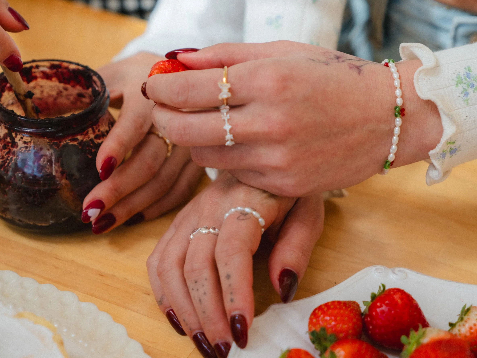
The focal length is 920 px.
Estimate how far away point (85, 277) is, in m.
0.53
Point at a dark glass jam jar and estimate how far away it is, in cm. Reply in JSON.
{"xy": [43, 146], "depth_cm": 51.3}
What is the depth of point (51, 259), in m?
0.54
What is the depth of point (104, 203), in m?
0.53
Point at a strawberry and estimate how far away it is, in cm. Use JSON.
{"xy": [392, 316], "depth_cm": 45.8}
